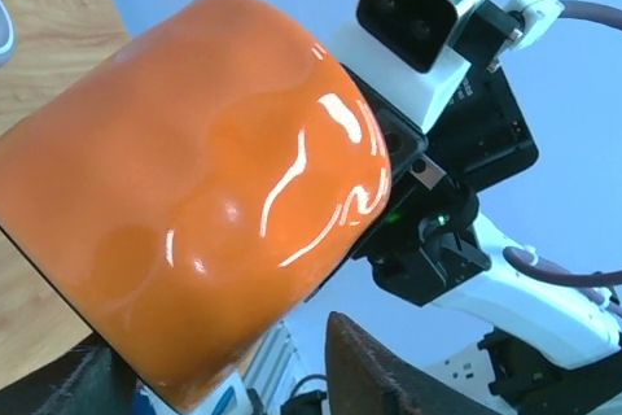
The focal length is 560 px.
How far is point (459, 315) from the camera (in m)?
0.90
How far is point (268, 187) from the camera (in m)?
0.12
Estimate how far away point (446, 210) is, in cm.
32.6
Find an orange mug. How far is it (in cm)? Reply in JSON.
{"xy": [182, 189], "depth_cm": 11.1}
